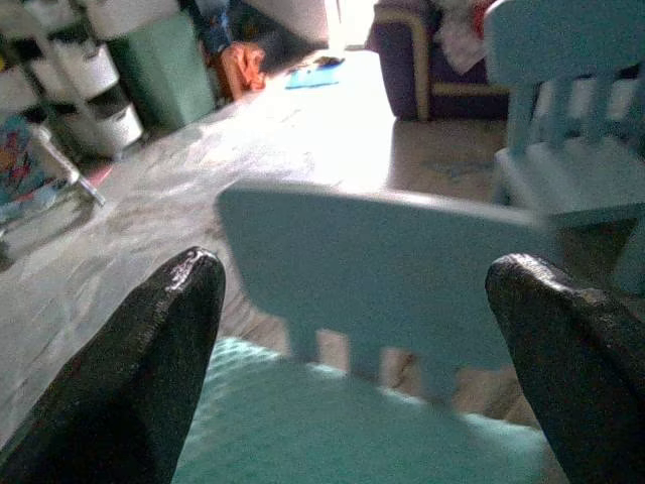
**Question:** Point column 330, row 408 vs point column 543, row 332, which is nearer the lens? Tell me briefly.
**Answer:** Point column 543, row 332, by the look of it.

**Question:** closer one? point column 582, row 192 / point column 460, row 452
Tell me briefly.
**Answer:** Point column 460, row 452 is nearer the lens.

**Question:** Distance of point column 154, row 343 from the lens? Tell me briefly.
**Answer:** The camera is 6.5 cm from point column 154, row 343.

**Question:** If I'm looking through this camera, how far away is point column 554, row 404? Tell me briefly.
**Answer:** 7.9 cm, roughly.

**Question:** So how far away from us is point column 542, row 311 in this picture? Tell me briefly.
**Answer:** Around 8.0 cm.

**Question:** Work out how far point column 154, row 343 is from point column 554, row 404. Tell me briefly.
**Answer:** That's roughly 7.5 cm.

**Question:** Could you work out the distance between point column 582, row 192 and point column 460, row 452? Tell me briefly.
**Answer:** Somewhere around 74.6 cm.

